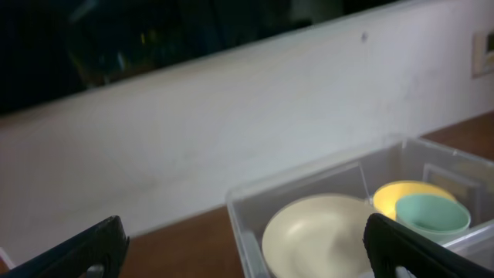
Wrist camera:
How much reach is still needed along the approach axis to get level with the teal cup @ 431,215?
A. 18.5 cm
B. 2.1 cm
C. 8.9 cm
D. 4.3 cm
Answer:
A.
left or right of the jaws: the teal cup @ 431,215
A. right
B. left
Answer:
A.
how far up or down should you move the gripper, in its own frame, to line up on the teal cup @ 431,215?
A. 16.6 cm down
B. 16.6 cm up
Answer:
A.
